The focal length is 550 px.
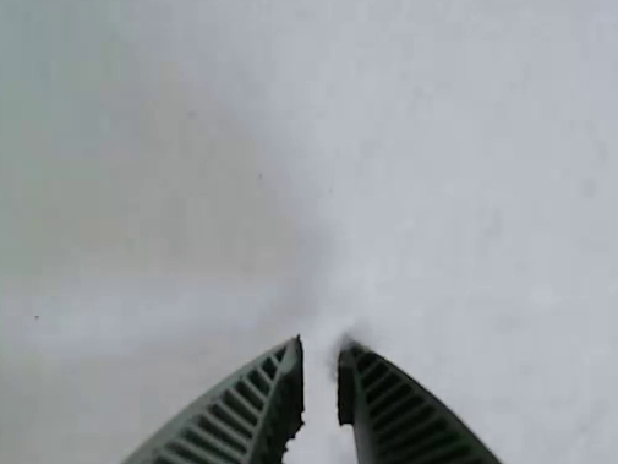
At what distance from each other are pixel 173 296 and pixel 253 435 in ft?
0.203

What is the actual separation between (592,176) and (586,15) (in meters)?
0.042

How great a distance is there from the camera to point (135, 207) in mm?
147

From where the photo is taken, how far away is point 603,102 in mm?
146

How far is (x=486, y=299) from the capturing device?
5.84 inches

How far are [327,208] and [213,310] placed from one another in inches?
1.60

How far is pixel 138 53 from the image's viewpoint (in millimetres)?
145

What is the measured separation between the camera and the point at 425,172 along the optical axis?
14.7 cm

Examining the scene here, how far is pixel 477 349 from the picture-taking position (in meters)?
0.149

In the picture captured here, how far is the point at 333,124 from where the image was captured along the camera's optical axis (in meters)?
0.146

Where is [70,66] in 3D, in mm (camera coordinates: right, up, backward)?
(-60, 42, -145)

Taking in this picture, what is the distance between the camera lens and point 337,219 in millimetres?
147

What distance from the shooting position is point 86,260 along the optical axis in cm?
14.7

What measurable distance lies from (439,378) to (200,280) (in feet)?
0.231

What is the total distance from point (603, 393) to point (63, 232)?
0.153m

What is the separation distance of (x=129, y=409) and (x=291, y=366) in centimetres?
6.0

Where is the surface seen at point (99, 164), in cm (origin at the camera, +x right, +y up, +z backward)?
(-5.4, 1.7, -14.6)

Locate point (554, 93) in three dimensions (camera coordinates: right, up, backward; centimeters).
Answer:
(6.5, 3.7, -14.6)
